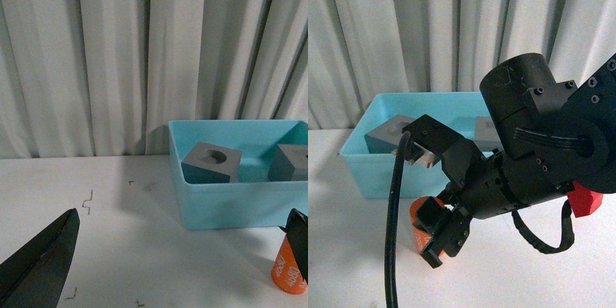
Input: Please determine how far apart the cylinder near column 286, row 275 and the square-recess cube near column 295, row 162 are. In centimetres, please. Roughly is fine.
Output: 22 centimeters.
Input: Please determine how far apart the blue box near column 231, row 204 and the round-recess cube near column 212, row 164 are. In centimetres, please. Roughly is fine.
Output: 9 centimeters.
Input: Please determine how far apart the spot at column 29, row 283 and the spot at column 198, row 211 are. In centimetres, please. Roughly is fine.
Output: 35 centimeters.
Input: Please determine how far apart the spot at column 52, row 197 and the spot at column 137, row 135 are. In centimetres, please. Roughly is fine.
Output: 23 centimeters.
